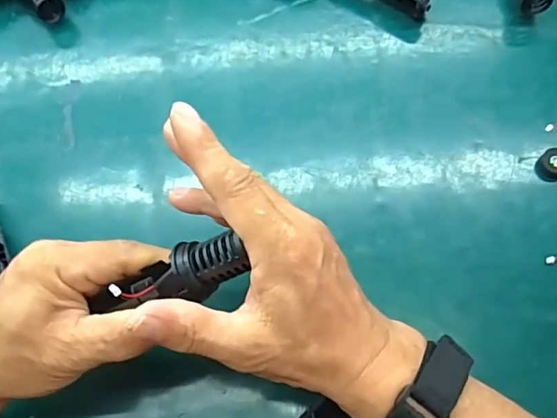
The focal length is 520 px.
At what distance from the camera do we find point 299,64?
1.408 ft

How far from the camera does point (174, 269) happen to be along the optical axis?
25.6cm

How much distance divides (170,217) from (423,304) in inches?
7.47

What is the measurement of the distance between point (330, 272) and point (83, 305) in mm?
132

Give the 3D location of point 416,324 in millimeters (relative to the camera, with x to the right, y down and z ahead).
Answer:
(95, 80, 348)

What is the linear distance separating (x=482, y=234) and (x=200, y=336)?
0.226m

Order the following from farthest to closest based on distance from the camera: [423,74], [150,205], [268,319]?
[423,74], [150,205], [268,319]

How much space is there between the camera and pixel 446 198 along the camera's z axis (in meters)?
0.377

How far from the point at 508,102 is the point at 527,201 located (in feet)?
0.274

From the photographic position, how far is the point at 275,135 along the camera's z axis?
0.406 m

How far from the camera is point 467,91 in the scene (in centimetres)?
41.2

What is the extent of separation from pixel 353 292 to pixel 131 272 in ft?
0.393

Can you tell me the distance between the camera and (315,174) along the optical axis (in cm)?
39.0

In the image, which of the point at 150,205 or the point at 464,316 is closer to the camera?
the point at 464,316

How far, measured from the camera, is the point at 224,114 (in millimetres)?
413

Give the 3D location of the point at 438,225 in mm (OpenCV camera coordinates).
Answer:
(115, 13, 370)

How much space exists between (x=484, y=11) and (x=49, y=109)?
36.3 cm

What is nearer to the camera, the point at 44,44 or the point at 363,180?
the point at 363,180

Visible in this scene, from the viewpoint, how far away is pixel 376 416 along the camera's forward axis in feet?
0.825

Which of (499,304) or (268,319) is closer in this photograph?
(268,319)

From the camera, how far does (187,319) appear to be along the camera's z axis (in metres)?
0.235

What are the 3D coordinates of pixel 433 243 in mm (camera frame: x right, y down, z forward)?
(111, 25, 366)

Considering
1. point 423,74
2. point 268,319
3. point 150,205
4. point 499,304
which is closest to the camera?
point 268,319
